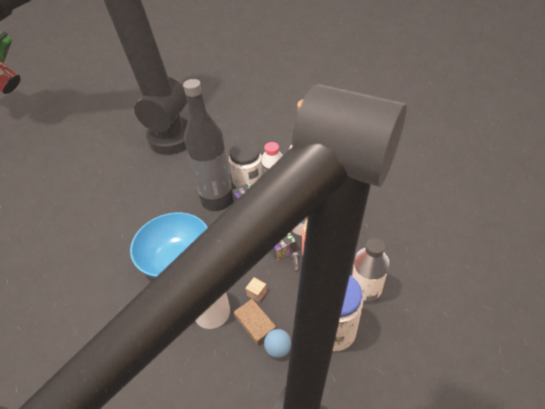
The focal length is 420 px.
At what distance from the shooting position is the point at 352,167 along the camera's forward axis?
246 mm

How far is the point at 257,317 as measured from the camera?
0.735m

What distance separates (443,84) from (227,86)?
2.110 feet

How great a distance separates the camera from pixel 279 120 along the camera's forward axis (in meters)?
1.150

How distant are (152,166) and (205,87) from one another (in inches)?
14.45

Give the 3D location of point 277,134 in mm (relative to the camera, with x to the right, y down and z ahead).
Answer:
(13, -188, 1110)

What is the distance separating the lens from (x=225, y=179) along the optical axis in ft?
2.904

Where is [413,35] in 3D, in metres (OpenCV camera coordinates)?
(0.487, -0.584, 1.437)

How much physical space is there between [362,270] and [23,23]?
67.93 inches

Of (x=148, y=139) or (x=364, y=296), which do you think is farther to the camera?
(x=148, y=139)

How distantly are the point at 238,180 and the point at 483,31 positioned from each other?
3.550 ft

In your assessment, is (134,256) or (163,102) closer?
(134,256)

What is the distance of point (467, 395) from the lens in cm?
64.9

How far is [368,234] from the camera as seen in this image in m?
0.870

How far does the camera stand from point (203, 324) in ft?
2.413

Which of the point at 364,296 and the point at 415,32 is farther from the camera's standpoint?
the point at 415,32

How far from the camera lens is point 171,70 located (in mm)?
1363
